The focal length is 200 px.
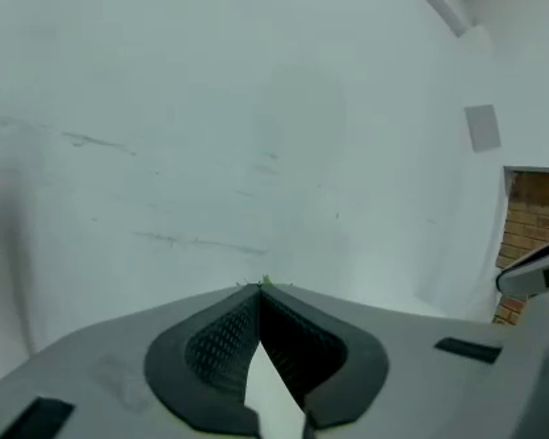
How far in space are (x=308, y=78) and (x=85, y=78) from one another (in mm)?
455

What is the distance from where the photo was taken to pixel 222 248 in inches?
15.13

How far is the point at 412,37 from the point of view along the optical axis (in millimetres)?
461

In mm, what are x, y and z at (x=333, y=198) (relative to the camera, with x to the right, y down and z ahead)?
(137, -47, 457)

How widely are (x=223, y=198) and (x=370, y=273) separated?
1.548 feet

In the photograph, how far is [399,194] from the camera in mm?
547

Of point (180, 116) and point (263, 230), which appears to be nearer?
point (180, 116)

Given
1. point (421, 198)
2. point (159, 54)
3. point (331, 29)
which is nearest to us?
point (159, 54)

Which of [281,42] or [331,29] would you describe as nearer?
[281,42]

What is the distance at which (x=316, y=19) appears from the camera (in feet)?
1.102

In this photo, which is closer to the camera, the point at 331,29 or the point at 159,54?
the point at 159,54

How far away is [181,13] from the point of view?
0.783 feet

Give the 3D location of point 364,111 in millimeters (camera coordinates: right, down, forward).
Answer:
(236, -267, 442)

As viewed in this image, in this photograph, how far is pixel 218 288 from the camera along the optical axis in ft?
1.311

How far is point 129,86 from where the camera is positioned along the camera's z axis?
0.250m

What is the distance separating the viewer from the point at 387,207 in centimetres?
53.7

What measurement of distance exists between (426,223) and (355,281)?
0.363 metres

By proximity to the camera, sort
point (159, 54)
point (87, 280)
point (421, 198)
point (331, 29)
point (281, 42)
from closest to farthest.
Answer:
point (159, 54) → point (87, 280) → point (281, 42) → point (331, 29) → point (421, 198)

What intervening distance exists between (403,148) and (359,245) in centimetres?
31.5

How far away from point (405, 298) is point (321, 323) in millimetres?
817

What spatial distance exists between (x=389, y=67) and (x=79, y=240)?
0.876 metres

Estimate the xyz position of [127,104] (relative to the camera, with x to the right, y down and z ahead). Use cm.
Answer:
(-25.8, -19.7, 25.7)

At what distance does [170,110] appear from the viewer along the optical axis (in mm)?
290
